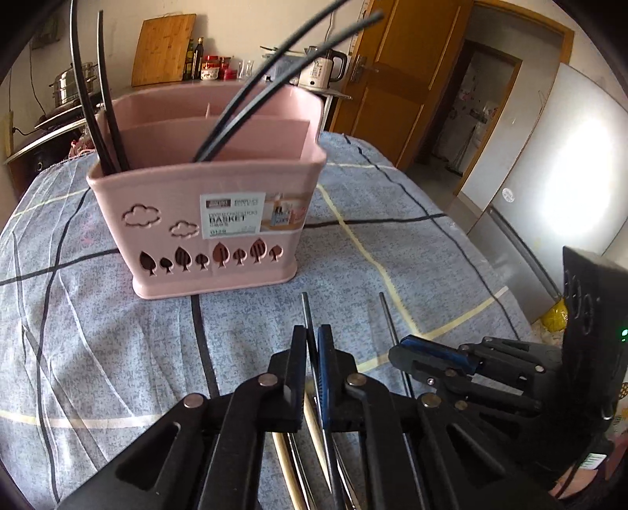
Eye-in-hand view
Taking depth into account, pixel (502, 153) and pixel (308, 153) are two hundred seventy-five centimetres apart.
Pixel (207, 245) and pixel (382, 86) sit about one hundred forty-seven centimetres from each other.
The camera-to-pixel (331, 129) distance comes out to one hundred twenty-two centimetres.
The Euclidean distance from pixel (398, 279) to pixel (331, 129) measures one hundred twenty-eight centimetres.
